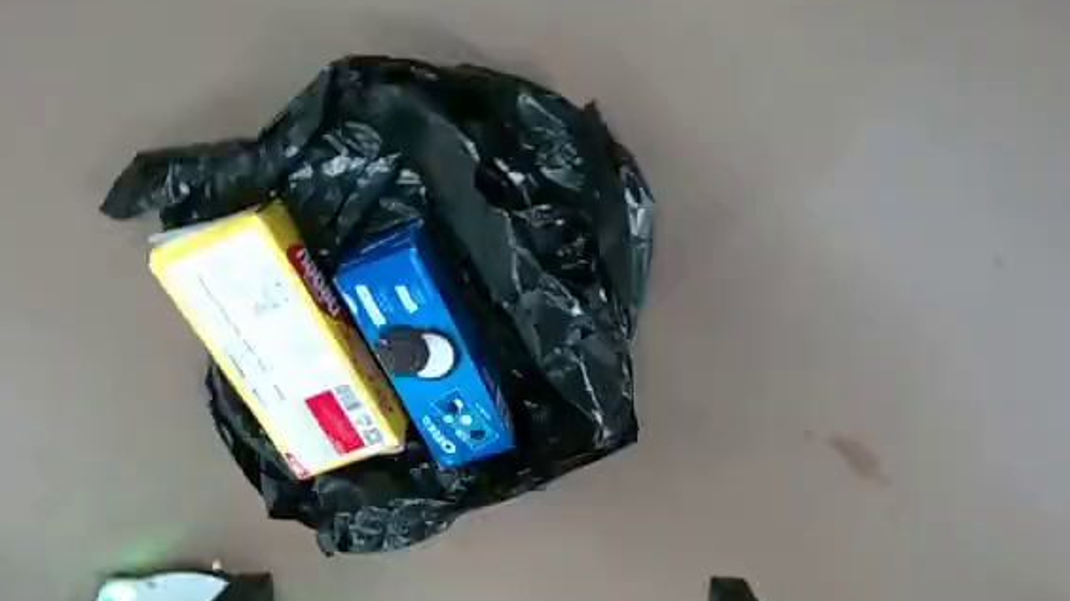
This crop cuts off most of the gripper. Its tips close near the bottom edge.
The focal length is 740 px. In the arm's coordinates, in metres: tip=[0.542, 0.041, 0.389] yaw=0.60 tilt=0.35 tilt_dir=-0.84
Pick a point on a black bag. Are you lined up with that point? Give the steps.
Black bag: pixel (532, 207)
Spot straight below the gripper: (502, 199)
Offset right in the image ≈ 0.017 m
Offset up in the image ≈ -0.007 m
Image right, in the arm's axes = (cos(yaw), sin(yaw)) = (cos(0.60), sin(0.60)) = (0.825, 0.565)
Image up, in the arm's axes = (-sin(yaw), cos(yaw)) = (-0.565, 0.825)
Move = offset right × image right + offset up × image up = 0.017 × (0.825, 0.565) + (-0.007) × (-0.565, 0.825) = (0.018, 0.004) m
Goal = tip + move = (0.542, 0.041) + (0.018, 0.004) = (0.560, 0.045) m
Length of the move = √(0.018² + 0.004²) = 0.018 m
Lined up (within 0.02 m)? 0.018 < 0.02, so yes
